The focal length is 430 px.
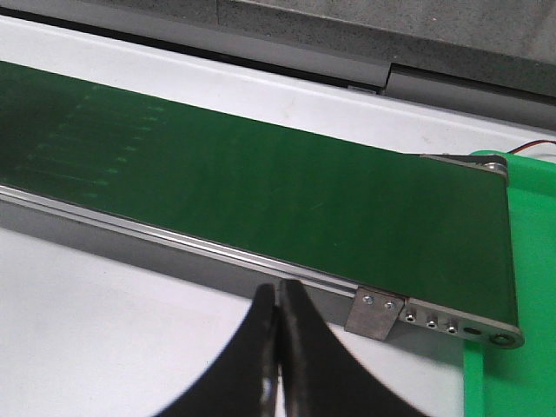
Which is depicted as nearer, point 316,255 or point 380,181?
point 316,255

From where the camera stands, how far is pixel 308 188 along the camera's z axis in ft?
1.166

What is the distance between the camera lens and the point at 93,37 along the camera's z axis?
0.605m

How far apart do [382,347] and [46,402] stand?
9.83 inches

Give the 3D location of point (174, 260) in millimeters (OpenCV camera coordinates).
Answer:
(-85, 52, 359)

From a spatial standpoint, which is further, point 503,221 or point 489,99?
point 489,99

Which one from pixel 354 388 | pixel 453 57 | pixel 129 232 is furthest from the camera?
pixel 453 57

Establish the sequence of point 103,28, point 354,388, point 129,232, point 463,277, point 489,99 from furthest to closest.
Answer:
point 103,28 > point 489,99 > point 129,232 > point 463,277 > point 354,388

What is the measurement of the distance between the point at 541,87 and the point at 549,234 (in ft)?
0.561

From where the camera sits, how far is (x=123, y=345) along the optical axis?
33.1 cm

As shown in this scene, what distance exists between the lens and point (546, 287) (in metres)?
0.384

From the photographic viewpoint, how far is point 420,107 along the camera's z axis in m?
0.549

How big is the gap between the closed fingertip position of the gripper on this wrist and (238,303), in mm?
252

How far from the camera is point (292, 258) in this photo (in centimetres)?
31.2

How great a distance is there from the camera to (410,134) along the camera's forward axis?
51.4 cm

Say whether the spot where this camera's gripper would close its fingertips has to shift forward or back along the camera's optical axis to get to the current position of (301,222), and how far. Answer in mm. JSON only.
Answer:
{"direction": "forward", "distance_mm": 216}

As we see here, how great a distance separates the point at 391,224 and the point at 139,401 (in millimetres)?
226

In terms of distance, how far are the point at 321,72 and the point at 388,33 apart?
106 mm

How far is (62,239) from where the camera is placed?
382mm

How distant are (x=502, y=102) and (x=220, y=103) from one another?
1.126ft

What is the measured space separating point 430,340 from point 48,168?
0.340 metres

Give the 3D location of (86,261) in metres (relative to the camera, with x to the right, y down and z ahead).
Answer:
(-0.165, 0.055, 0.376)

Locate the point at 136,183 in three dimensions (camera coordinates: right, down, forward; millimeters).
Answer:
(-112, -12, 347)

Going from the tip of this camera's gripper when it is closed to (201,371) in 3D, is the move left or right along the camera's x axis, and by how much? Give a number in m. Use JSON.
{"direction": "left", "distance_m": 0.058}

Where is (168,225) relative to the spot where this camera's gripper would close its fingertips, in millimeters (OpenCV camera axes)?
(-83, -12, 207)

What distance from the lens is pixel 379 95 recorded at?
1.831ft

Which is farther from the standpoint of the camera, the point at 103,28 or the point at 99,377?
the point at 103,28
